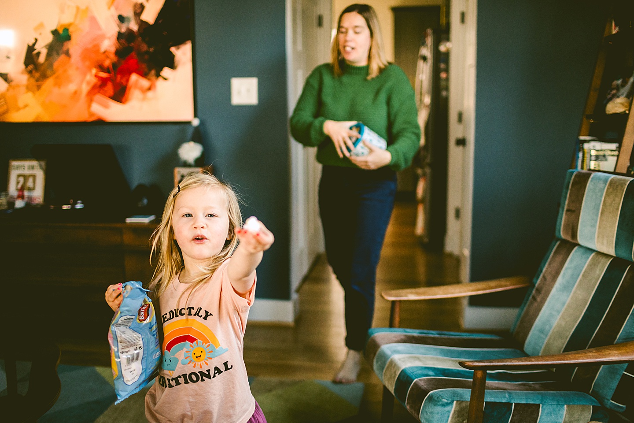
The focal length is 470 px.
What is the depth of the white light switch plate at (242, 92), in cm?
250.0
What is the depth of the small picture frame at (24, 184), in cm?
266.8
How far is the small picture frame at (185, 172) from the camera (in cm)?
241.4
